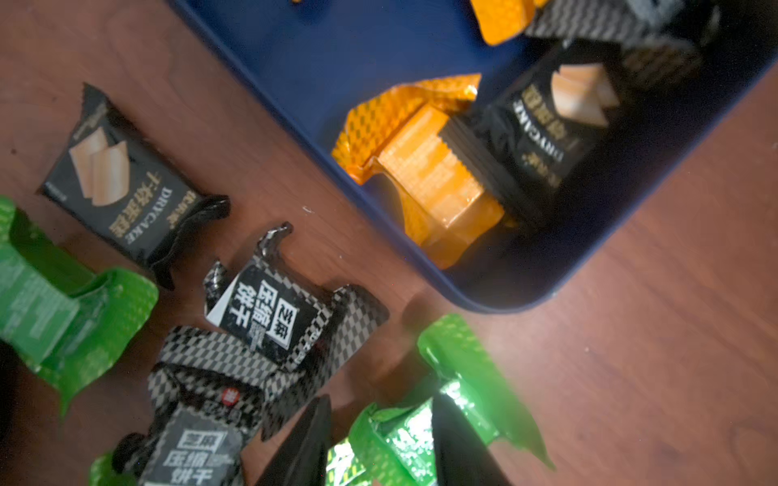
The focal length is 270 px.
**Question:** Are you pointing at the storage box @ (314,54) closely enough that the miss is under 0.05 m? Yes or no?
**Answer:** no

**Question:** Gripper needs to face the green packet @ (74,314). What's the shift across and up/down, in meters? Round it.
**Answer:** left 0.14; up 0.01

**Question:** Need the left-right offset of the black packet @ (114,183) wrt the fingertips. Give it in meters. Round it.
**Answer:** left 0.12

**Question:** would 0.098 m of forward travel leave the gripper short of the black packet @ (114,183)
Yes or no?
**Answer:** no

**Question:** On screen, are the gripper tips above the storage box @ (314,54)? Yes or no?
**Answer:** no

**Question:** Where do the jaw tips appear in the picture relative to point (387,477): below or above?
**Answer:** above

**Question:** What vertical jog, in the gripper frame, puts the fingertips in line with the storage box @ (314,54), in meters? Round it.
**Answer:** up 0.11

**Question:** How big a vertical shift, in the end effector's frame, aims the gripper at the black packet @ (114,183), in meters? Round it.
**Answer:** up 0.06

